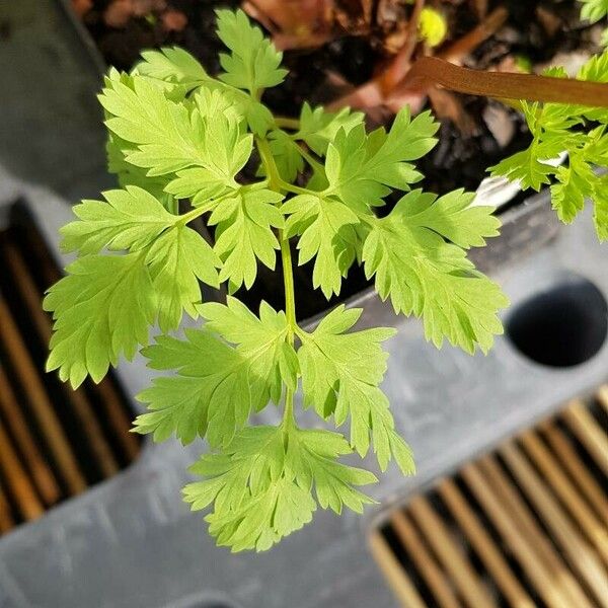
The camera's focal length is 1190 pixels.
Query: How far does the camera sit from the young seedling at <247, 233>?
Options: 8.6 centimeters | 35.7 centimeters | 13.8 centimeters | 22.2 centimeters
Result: 22.2 centimeters
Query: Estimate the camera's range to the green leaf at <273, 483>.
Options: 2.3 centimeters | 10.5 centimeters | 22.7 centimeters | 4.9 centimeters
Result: 22.7 centimeters
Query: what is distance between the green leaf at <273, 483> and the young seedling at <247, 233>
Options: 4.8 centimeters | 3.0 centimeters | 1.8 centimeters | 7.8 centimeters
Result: 4.8 centimeters
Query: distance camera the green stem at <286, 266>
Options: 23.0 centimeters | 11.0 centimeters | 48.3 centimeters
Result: 23.0 centimeters
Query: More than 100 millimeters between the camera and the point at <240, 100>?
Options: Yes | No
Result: Yes
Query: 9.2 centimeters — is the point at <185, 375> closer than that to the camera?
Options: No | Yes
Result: No
